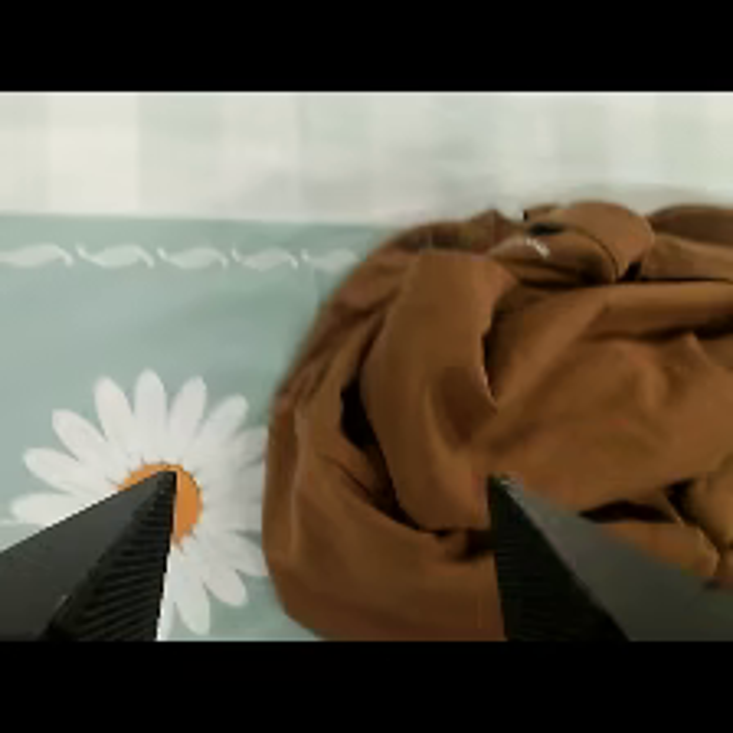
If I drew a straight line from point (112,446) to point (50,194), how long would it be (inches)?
around 4.5 inches
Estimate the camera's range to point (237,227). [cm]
around 37.6 centimeters
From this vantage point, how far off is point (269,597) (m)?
around 0.365 meters
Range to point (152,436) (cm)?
around 35.0 centimeters
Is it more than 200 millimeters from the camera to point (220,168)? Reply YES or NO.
YES
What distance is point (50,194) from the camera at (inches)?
around 13.5 inches
